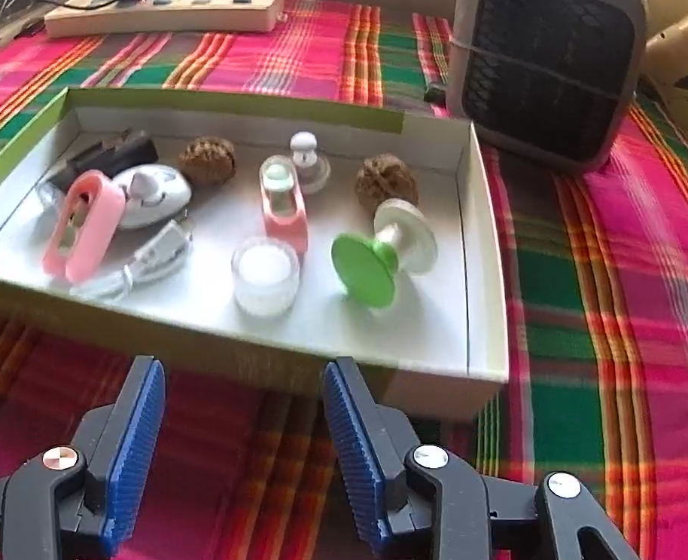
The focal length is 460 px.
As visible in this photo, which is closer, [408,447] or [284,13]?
[408,447]

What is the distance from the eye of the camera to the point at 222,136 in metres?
0.249

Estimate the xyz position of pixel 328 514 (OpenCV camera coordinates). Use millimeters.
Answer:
(-2, 78, 141)

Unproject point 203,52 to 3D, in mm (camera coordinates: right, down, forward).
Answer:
(-112, -194, 347)

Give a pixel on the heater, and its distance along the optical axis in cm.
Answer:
[549,47], 21.9 cm

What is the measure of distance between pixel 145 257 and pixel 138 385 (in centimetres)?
9.9

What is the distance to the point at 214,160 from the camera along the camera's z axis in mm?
212

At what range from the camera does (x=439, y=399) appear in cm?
15.3

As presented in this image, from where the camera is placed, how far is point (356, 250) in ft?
0.575

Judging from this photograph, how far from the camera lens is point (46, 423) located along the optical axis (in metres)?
0.142

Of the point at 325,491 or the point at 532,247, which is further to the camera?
the point at 532,247

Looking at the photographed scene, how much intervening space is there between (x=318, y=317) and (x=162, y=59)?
281 mm

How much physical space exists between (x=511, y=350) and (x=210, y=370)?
12.4 centimetres

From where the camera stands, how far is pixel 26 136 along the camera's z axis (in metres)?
0.201

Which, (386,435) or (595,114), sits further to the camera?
(595,114)

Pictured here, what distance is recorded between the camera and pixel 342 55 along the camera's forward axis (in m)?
0.357

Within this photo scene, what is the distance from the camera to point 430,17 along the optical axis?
0.451 meters

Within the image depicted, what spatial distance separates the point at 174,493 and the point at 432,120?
0.680 feet
